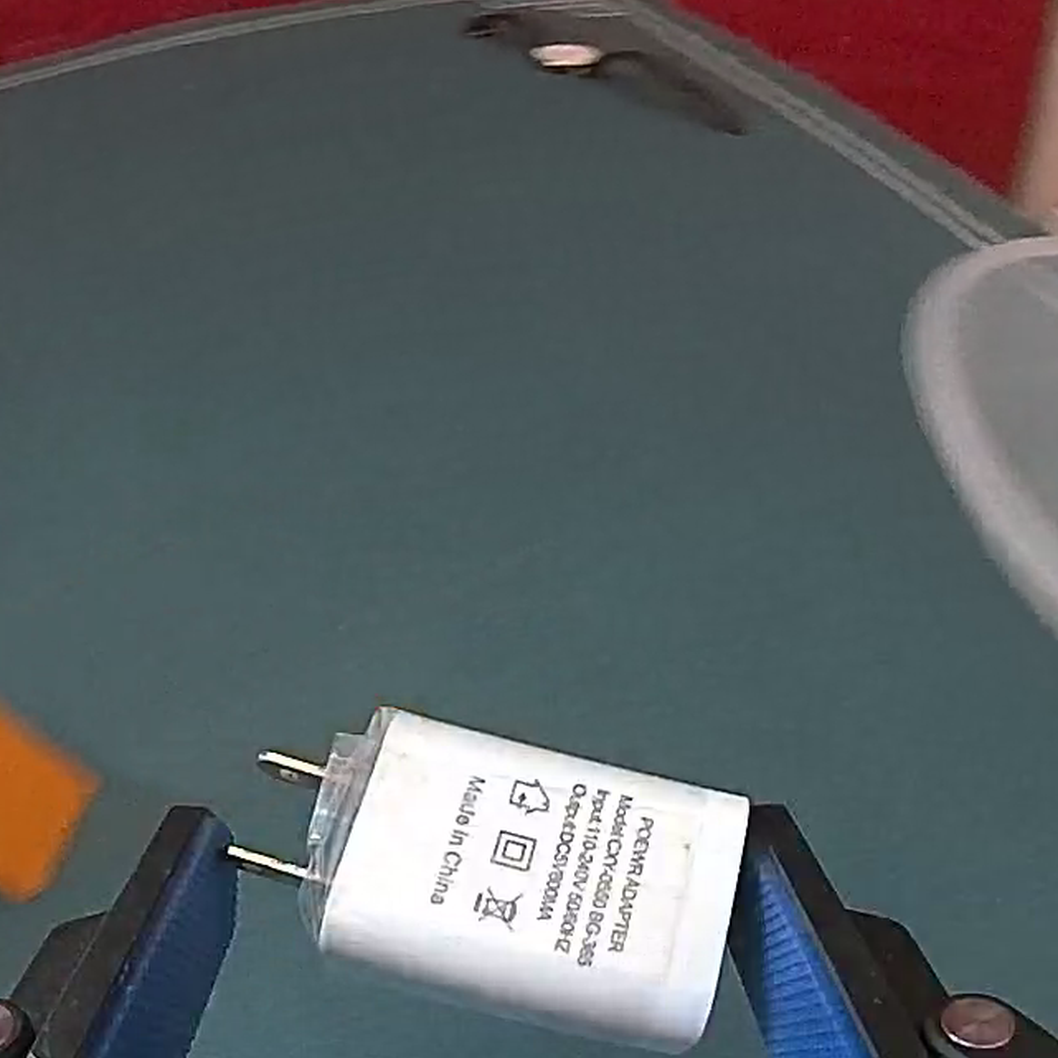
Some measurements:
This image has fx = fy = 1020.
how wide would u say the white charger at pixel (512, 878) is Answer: approximately 2.8 cm
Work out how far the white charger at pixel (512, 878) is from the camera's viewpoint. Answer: approximately 10.1 cm
